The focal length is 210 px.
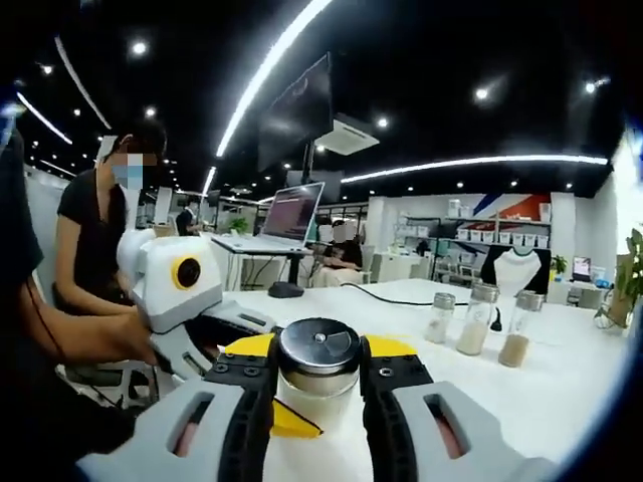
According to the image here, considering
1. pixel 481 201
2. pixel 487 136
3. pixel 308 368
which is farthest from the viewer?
pixel 481 201

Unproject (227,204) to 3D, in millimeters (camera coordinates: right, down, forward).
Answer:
(-2543, -1024, 5431)

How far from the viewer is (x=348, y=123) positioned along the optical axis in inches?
105.70

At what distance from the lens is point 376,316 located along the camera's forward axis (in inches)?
18.13

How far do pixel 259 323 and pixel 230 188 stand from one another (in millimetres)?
6249

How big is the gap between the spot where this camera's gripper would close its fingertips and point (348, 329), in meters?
0.016

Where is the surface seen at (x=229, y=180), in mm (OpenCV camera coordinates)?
(-2594, -1763, 5564)

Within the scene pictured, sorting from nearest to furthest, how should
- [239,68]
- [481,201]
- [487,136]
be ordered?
[239,68] → [487,136] → [481,201]

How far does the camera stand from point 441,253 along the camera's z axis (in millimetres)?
3270

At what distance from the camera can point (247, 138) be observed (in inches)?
150.60

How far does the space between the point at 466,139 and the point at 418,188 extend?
264.0 cm

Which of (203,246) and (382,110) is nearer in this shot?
(203,246)

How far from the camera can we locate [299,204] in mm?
788

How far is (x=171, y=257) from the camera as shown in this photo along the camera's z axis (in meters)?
0.117

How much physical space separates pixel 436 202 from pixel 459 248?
1436 millimetres

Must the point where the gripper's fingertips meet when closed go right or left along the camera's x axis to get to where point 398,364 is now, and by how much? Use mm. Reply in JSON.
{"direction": "right", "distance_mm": 21}

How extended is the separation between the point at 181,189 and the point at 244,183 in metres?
2.123

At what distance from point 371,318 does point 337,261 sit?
6.252 ft

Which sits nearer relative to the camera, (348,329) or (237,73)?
(348,329)

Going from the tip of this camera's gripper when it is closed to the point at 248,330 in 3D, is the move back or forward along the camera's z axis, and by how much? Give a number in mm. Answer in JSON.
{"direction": "forward", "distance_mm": 22}

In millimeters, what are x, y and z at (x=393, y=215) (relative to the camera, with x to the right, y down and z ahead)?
(2076, -731, 5705)

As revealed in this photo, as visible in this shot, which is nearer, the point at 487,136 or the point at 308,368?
the point at 308,368

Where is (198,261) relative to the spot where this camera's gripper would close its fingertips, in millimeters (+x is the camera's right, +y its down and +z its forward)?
(-102, -40, 13)

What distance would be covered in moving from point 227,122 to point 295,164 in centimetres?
197.0

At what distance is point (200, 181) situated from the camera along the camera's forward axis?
5583mm

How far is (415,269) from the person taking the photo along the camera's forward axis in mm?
3684

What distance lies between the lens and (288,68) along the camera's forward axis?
194.8 centimetres
